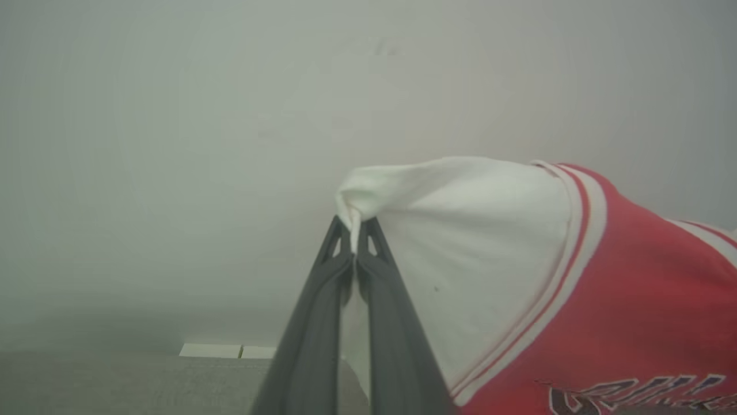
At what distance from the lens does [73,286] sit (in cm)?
37.1

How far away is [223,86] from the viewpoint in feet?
0.893

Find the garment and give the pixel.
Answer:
[604, 300]

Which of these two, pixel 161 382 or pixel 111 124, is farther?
pixel 111 124

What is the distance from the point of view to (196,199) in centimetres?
32.8

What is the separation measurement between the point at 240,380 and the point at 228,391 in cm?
1.3

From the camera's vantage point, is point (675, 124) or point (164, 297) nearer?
point (675, 124)

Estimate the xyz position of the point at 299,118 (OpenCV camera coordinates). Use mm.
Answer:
(-69, -81, 288)

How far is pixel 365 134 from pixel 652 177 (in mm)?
354

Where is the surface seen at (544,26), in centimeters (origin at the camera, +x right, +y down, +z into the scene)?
(16.6, -16.0, 25.5)

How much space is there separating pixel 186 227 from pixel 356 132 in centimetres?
24.4

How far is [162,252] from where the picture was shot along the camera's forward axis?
36.2cm

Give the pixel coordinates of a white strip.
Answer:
(227, 350)

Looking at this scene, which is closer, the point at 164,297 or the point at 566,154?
the point at 566,154

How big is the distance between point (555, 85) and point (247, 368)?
399mm

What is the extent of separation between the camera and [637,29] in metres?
0.258

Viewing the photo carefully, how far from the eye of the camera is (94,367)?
0.719ft

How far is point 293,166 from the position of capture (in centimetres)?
31.0

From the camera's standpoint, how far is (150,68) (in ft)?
0.864
